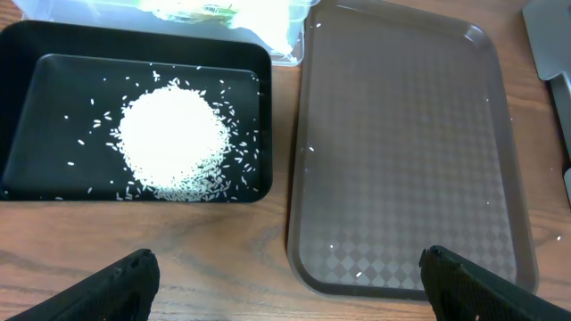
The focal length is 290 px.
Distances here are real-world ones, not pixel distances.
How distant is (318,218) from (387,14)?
0.330 meters

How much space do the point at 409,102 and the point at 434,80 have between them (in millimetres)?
61

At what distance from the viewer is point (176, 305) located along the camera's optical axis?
0.907 ft

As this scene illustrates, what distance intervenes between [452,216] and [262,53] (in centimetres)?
30.2

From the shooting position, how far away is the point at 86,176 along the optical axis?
29.3cm

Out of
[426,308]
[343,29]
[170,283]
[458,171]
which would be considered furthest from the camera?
[343,29]

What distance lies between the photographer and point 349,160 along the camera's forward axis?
0.352 meters

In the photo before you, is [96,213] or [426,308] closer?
[96,213]

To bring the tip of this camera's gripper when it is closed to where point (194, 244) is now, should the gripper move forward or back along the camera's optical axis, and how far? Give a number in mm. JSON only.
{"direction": "forward", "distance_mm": 200}

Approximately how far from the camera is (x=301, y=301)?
0.975 feet

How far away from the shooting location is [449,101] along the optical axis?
40.9 centimetres

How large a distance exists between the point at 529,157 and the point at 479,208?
0.415 ft

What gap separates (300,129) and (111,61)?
0.772 feet

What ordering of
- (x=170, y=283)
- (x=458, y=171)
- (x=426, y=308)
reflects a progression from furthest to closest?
1. (x=458, y=171)
2. (x=426, y=308)
3. (x=170, y=283)

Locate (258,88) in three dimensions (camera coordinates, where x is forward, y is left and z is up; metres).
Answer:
(0.359, 0.036, 0.090)

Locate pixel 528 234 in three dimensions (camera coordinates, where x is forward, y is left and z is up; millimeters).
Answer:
(356, -300, -92)

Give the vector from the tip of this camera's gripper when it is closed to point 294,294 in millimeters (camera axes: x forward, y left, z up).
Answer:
(203, -8, -104)

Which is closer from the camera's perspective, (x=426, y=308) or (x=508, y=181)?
(x=426, y=308)

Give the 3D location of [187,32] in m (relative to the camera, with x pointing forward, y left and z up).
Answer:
(0.353, 0.122, 0.158)

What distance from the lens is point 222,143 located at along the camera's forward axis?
32.9cm

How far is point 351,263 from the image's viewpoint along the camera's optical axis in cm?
31.4

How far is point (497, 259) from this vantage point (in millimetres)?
346

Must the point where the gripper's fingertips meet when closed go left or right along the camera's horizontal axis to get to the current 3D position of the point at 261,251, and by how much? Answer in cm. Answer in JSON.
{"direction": "left", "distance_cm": 2.6}

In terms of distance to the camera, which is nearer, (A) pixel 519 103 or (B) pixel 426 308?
(B) pixel 426 308

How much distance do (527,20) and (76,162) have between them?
2.277 ft

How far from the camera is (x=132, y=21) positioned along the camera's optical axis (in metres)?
0.349

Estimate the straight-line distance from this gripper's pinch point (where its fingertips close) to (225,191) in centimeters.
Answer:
22.8
